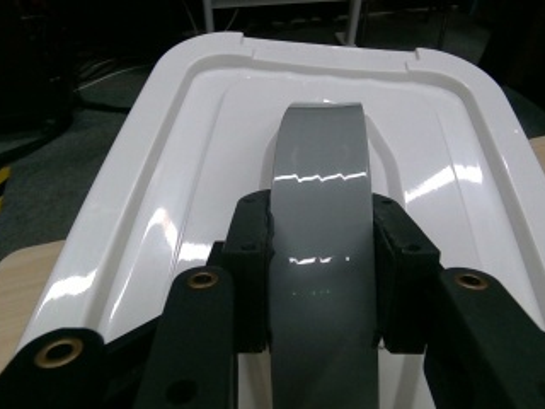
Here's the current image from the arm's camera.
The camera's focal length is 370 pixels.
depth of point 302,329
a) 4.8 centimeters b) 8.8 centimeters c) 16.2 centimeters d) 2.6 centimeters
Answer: b
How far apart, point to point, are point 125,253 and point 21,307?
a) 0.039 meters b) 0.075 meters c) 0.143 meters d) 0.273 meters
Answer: d
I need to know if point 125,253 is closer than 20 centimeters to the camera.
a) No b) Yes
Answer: b
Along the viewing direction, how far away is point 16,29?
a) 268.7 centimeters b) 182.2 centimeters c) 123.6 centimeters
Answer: c
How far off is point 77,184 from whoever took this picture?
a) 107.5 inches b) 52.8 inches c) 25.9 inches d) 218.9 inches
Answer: b
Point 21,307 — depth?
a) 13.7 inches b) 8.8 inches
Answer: a
